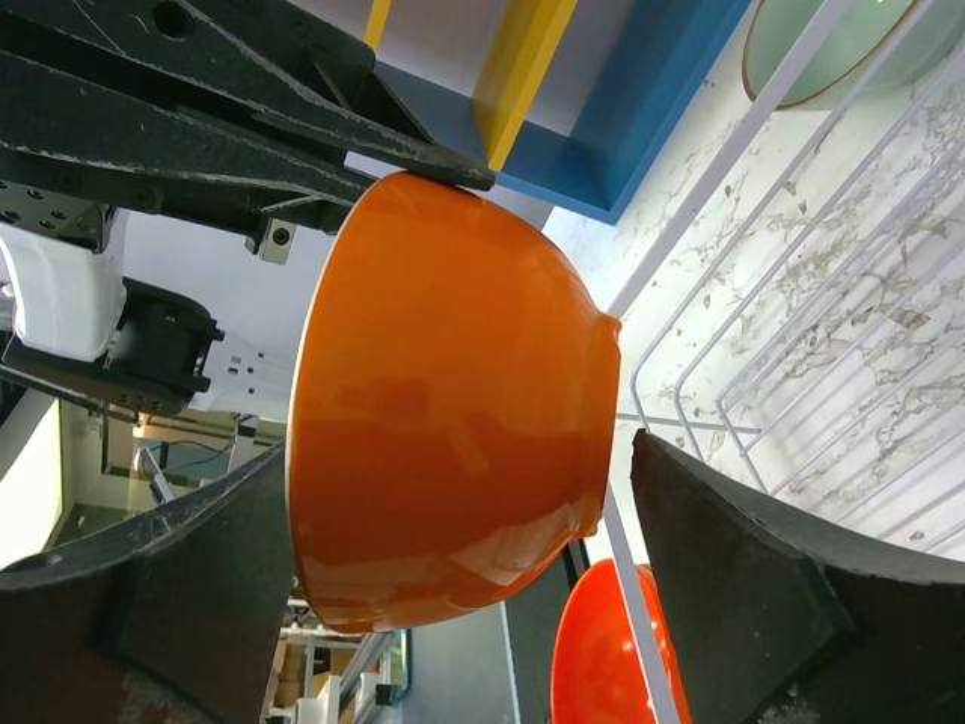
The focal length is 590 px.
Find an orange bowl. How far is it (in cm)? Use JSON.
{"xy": [454, 395], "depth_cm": 10.7}
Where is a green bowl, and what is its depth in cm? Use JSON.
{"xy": [866, 26], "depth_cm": 35.2}
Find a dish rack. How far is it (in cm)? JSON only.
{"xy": [833, 411], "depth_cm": 31.3}
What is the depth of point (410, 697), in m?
0.805
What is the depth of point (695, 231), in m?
0.463
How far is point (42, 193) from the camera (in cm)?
25.6
